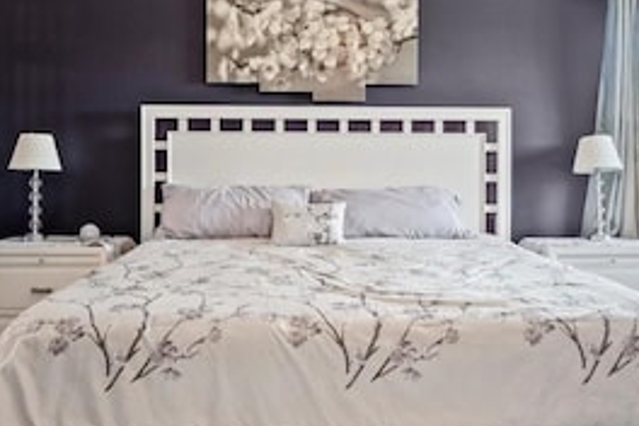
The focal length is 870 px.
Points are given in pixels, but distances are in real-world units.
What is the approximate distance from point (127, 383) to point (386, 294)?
2.75 feet

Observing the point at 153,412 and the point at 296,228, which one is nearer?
the point at 153,412

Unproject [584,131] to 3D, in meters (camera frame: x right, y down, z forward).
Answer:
(1.54, -0.47, 5.03)

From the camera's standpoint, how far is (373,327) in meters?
2.39

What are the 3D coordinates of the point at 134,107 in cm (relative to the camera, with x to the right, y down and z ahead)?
(-104, -60, 490)

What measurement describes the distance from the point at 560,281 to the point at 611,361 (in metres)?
0.66

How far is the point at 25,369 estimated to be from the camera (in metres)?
2.31

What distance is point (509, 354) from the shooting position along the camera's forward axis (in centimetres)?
237

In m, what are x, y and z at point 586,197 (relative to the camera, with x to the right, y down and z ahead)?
(1.53, -0.09, 4.99)

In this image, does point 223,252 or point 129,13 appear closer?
point 223,252

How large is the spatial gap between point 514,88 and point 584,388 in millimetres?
2918

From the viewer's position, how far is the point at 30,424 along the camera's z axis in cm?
228

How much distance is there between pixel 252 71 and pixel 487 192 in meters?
1.49

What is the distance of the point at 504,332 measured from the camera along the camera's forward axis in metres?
2.38

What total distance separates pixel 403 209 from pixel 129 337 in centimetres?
231

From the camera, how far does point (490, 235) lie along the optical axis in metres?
4.67

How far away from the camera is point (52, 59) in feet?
15.9

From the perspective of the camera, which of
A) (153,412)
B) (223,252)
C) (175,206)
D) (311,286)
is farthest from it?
(175,206)

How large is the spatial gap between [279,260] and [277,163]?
1.40 meters

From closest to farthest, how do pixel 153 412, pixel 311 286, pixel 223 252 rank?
pixel 153 412
pixel 311 286
pixel 223 252

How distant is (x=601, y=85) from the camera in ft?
16.2

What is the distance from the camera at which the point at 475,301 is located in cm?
261

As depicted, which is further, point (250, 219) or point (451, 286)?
point (250, 219)
